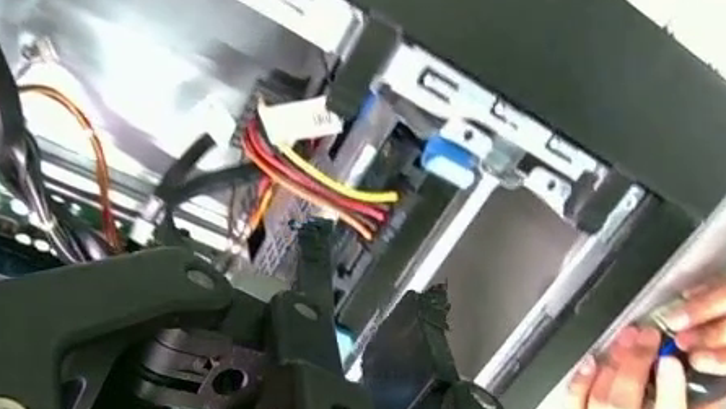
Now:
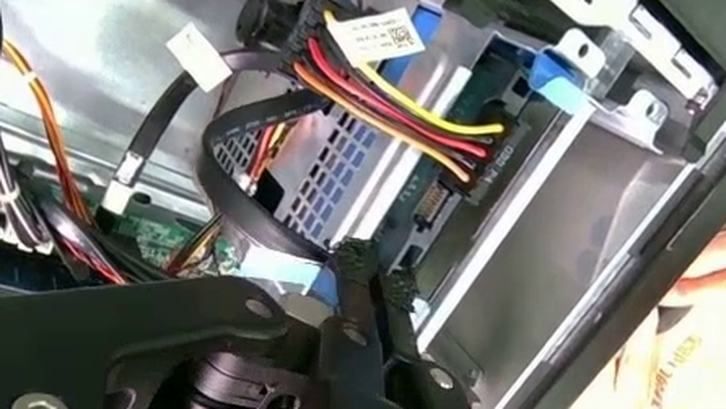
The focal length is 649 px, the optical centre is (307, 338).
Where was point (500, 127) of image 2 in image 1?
[395, 196]
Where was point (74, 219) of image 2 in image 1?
[102, 245]
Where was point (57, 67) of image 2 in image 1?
[119, 124]
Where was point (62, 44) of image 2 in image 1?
[123, 107]
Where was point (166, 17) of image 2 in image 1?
[206, 86]
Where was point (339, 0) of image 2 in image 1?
[271, 92]
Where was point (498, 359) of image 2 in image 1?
hidden
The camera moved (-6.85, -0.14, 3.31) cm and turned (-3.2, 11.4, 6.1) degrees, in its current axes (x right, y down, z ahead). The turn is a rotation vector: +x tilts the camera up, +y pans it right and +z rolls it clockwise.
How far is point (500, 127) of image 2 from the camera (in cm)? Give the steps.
In image 1: (395, 196)
Lens distortion: small
With the camera's turn undone = (395, 196) rotated by (3.2, -11.4, -6.1) degrees = (248, 156)
Shift in x = 248 - 500 = -252 px
Pixels from centre = 248 - 307 = -59 px
Depth = (focal length × move right - pixels from centre × move ahead) / shift = (649 × (-6.85) - (-59) × 3.31) / (-252) = (-4445.65 - (-195.29)) / (-252) = -4250.36 / (-252) = 16.9 cm
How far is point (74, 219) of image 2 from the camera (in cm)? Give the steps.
In image 1: (102, 245)
Lens distortion: small
With the camera's turn undone = (102, 245) rotated by (3.2, -11.4, -6.1) degrees = (-66, 229)
Shift in x = -66 - 74 = -140 px
Pixels from centre = -66 - 307 = -373 px
Depth = (focal length × move right - pixels from centre × move ahead) / shift = (649 × (-6.85) - (-373) × 3.31) / (-140) = (-4445.65 - (-1234.63)) / (-140) = -3211.02 / (-140) = 22.9 cm
